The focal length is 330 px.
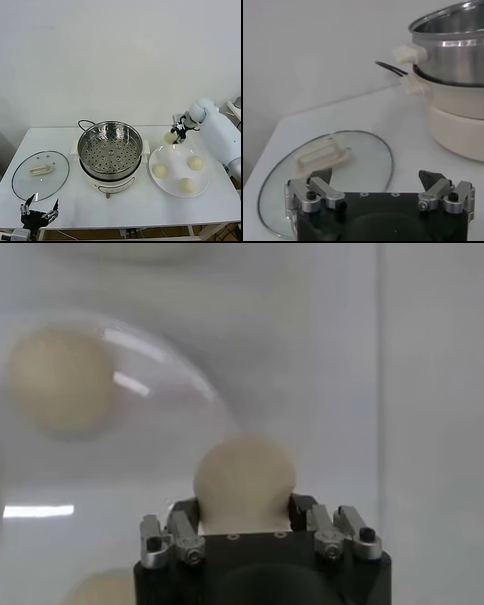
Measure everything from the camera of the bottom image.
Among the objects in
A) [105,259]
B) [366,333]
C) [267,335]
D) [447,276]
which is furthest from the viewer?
[447,276]

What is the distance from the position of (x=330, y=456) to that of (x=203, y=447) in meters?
0.154

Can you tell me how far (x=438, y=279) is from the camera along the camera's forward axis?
0.454 metres

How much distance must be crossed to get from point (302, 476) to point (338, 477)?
0.047 meters

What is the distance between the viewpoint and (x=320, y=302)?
38.4 cm

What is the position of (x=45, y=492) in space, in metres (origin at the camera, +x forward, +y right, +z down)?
(0.264, -0.166, 0.058)

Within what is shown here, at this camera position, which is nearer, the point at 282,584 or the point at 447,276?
the point at 282,584

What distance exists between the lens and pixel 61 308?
0.918ft

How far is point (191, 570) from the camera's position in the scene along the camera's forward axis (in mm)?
138

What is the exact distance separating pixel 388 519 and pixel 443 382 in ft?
0.661

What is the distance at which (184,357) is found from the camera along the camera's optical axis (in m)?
0.320

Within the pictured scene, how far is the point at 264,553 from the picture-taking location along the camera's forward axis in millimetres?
148

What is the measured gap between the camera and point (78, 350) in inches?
10.65

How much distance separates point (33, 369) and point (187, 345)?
0.136 meters

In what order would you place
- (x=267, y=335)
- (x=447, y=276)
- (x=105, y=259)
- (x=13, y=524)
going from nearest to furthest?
1. (x=13, y=524)
2. (x=105, y=259)
3. (x=267, y=335)
4. (x=447, y=276)

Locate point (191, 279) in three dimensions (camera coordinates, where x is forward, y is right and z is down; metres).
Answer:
(0.328, -0.051, -0.147)

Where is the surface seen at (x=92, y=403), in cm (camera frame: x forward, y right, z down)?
(27.8, -13.0, -1.8)

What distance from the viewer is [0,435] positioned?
252 millimetres

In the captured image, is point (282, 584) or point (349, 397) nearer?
point (282, 584)

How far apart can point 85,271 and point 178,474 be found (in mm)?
203

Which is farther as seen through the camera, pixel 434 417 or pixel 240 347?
pixel 434 417

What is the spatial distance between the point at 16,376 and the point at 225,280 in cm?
21.9

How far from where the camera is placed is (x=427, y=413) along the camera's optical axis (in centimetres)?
43.3
